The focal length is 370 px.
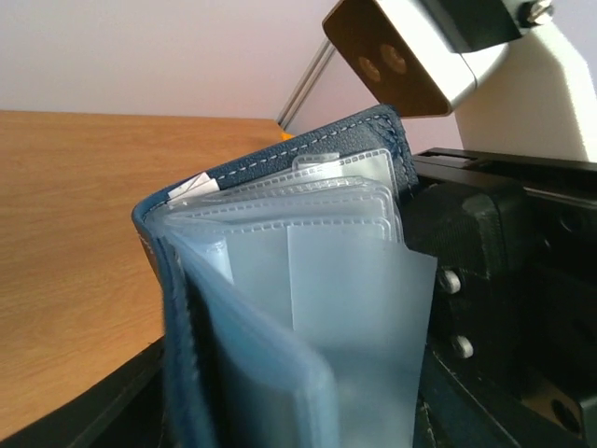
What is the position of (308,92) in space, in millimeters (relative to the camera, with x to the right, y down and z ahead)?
(33, -332, 943)

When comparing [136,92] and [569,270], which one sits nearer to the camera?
[569,270]

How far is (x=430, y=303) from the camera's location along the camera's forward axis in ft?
0.28

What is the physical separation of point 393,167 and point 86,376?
0.39 metres

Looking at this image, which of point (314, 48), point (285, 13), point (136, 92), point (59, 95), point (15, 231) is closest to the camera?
point (15, 231)

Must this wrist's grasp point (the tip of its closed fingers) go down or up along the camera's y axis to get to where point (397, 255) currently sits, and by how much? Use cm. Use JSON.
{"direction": "up", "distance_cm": 2.6}

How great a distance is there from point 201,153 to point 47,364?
0.45 m

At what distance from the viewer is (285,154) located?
0.326 feet

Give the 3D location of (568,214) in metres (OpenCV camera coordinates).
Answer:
(0.062, -0.002, 0.082)

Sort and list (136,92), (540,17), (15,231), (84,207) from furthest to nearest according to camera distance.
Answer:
(136,92) → (84,207) → (15,231) → (540,17)

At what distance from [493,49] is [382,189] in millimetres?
42

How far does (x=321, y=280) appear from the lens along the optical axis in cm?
9.0

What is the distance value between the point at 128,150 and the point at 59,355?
355mm

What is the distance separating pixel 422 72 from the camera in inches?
3.58

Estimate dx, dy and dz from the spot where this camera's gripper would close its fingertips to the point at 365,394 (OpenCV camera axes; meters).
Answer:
(0.016, 0.008, -0.008)

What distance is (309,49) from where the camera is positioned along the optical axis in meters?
0.85

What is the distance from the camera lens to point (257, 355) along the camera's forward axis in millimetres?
62

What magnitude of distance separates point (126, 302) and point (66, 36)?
38.8cm

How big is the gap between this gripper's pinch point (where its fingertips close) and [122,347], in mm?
373

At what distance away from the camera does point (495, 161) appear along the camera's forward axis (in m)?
0.11

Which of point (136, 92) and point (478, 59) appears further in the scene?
point (136, 92)

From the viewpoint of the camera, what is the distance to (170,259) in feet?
0.26

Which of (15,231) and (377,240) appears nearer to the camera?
(377,240)

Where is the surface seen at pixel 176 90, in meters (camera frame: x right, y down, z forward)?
(-0.232, -0.256, 0.708)

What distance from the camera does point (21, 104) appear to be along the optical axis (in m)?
0.54

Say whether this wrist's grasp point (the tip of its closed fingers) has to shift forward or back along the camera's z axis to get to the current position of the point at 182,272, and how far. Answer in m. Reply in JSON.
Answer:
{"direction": "back", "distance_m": 0.017}

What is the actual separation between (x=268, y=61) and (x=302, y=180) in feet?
2.57
